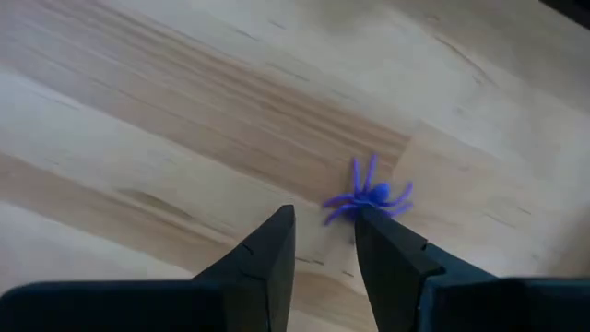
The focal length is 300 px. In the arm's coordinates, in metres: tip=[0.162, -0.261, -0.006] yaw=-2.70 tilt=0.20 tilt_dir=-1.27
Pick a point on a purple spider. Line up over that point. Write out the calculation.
Purple spider: at (367, 197)
Going straight down, the gripper lands at: (327, 212)
Gap right in the image ≈ 0.016 m
Gap up in the image ≈ 0.006 m
Image right, in the arm's axes = (cos(yaw), sin(yaw)) = (cos(-2.70), sin(-2.70)) = (-0.904, -0.427)
Image up, in the arm's axes = (-sin(yaw), cos(yaw)) = (0.427, -0.904)
Move = gap right * image right + gap up * image up = 0.016 * (-0.904, -0.427) + 0.006 * (0.427, -0.904) = (-0.012, -0.012) m
Target = tip + move = (0.162, -0.261) + (-0.012, -0.012) = (0.150, -0.273) m
Distance to move = sqrt((-0.012)^2 + (-0.012)^2) = 0.017 m
Lined up already (within 0.02 m)? 0.017 < 0.02, so yes
